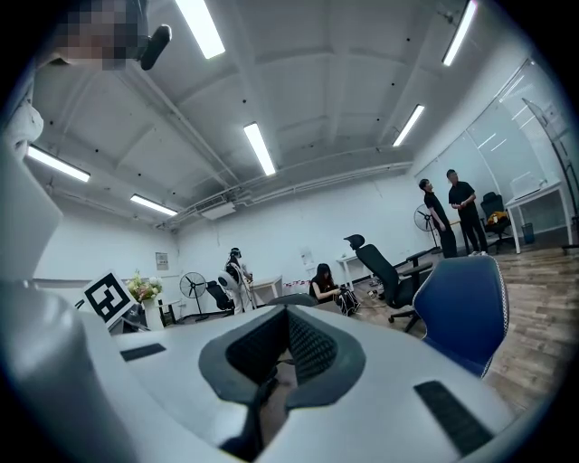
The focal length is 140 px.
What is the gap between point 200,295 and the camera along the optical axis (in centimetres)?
329.3

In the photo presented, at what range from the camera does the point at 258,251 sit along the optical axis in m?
3.431

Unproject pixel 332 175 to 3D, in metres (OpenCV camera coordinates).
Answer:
(1.012, -1.417, 2.966)

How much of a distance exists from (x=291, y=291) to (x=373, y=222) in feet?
8.636

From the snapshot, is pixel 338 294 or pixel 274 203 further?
pixel 274 203

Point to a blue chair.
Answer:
(463, 308)

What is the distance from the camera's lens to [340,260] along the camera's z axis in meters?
2.886

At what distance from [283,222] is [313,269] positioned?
4.591 ft

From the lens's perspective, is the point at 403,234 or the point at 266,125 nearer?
the point at 266,125

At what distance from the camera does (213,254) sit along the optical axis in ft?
11.814

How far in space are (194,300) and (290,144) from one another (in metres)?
4.983

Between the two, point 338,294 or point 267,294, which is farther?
point 267,294

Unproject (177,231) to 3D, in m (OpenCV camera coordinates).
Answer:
(-3.783, -0.184, 3.899)

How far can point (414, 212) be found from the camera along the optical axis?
2967 mm

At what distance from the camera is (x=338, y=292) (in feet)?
5.786

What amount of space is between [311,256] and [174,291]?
4154mm

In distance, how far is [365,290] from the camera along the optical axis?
2.345m

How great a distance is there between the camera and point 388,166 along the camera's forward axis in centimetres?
288.7
